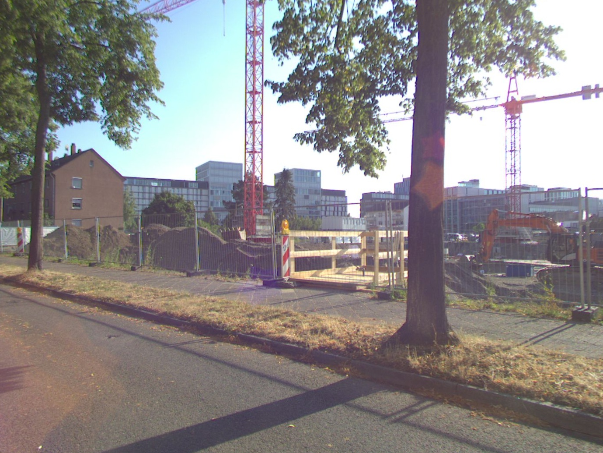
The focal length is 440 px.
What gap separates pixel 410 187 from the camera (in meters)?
5.21

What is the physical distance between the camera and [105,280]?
13.6 m

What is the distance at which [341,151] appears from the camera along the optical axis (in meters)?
8.18

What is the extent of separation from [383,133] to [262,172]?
197 feet

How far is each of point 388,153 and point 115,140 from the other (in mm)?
12867

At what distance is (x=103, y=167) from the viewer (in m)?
61.9

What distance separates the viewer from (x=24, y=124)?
70.3ft

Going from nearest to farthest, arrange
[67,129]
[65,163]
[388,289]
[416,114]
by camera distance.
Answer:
1. [416,114]
2. [388,289]
3. [67,129]
4. [65,163]

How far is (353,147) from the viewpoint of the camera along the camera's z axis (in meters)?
8.35

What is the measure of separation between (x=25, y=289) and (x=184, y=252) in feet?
58.2

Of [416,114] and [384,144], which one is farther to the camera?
[384,144]

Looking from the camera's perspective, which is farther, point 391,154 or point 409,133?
point 391,154

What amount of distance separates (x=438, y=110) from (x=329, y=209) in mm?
5127

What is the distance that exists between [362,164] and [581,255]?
13.4 ft

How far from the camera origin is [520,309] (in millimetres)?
23180

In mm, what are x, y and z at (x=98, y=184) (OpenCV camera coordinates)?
(-28652, -5817, 61209)

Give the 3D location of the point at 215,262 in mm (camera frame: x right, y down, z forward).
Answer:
(-5558, 2250, 28369)

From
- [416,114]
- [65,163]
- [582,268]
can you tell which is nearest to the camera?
[416,114]

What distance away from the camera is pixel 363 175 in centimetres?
779

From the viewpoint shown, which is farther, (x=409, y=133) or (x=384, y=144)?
(x=384, y=144)

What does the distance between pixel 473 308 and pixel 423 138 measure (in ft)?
67.1

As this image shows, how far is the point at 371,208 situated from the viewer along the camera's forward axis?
9.16 m

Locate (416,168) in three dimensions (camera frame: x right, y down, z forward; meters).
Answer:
(1.35, -0.66, 5.13)
